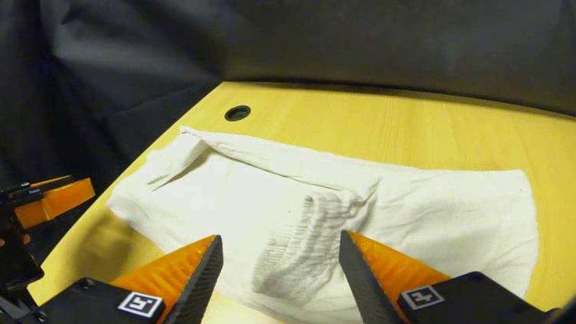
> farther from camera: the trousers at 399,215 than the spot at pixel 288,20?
No.
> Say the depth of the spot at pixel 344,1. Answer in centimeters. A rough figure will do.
I'd estimate 32cm.
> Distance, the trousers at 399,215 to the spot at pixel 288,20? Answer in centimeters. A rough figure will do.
They're about 40cm apart.
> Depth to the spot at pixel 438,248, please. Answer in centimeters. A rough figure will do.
Around 21cm.
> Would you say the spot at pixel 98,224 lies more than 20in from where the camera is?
No.
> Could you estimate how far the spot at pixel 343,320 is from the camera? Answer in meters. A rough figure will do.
Close to 0.19m.
